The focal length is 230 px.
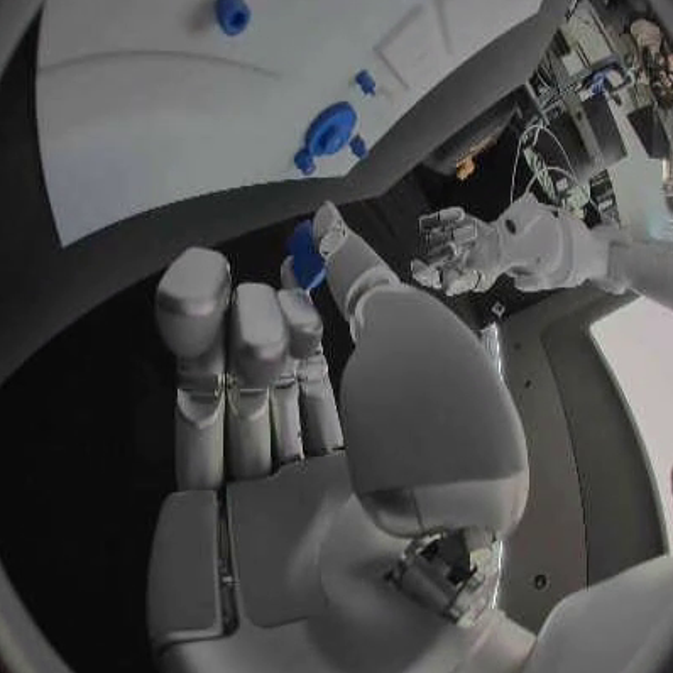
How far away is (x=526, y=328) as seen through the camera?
2.251m

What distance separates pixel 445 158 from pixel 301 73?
1.399 m

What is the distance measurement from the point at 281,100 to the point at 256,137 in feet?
0.118

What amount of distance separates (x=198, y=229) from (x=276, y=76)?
0.554 feet

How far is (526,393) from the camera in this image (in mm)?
1821

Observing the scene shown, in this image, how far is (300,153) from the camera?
217mm

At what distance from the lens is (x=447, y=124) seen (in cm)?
42.1

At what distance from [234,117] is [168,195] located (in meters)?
0.075

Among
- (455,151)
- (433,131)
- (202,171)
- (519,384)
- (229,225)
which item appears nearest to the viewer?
(202,171)

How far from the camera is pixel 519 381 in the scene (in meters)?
1.968

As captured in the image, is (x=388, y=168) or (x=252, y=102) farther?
(x=388, y=168)

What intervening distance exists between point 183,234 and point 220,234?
0.067 meters

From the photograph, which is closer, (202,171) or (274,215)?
(202,171)

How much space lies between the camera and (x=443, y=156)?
3.621 ft

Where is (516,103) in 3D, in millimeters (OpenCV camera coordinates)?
(958, -977, 721)

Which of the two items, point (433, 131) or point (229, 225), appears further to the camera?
point (433, 131)

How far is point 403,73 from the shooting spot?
0.559ft

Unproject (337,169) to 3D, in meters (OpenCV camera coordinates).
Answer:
(0.001, -0.215, 0.330)

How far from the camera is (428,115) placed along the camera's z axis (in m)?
0.328

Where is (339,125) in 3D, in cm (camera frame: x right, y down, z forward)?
(0.2, -17.0, 19.2)

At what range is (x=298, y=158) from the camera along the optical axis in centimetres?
21.9

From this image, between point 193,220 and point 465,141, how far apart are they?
1.426m

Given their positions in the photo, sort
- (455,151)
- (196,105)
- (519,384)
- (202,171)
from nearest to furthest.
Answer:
(196,105) < (202,171) < (455,151) < (519,384)
